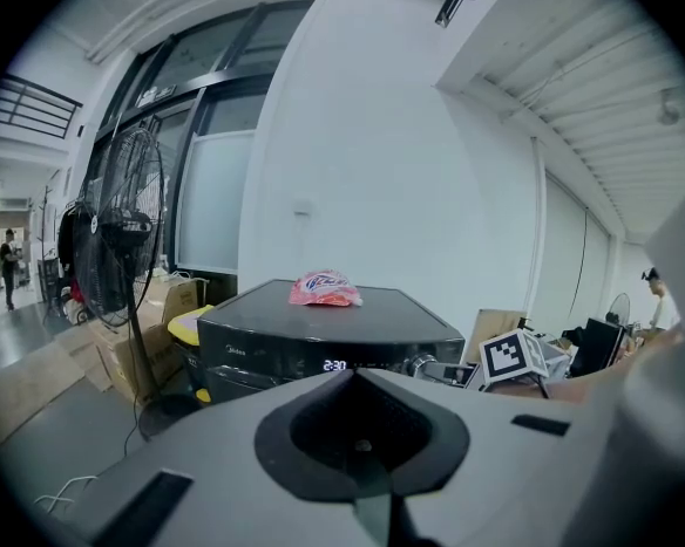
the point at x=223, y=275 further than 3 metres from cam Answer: No.
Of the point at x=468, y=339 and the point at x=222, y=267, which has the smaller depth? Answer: The point at x=468, y=339.
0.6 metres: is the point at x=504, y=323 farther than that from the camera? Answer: Yes.
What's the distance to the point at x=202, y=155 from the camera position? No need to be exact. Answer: 1.2 metres.
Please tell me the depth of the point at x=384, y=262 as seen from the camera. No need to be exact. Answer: 1.0 metres.
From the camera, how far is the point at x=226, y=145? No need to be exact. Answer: 1.2 metres.
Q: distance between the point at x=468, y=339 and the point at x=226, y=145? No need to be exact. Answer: 2.6 metres.
